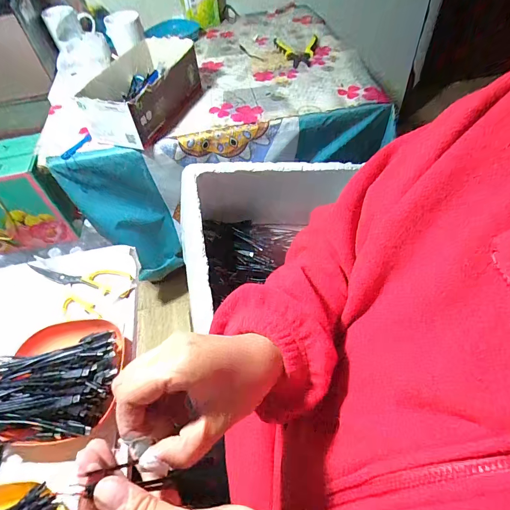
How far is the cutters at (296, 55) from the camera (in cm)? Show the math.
Edges: (273, 42), (318, 42)
True size parallel to the image plane ≈ 11.2 cm
Size in pixels = 318 - 273 = 45 px
Focal length ≈ 340 px
Distance = focal length · true size / size in pixels = 340 · 11.2 / 45 = 84.6 cm
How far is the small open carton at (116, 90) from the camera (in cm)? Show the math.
Edges: (91, 138), (196, 54)
True size parallel to the image plane ≈ 27.5 cm
Size in pixels = √((196 - 91)² + (138 - 54)²) = 134 px
Distance = focal length · true size / size in pixels = 340 · 27.5 / 134 = 69.8 cm
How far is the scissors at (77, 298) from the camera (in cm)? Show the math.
Edges: (32, 270), (133, 278)
True size parallel to the image plane ≈ 14.6 cm
Size in pixels = √((133 - 32)² + (278 - 270)²) = 101 px
Distance = focal length · true size / size in pixels = 340 · 14.6 / 101 = 49.1 cm
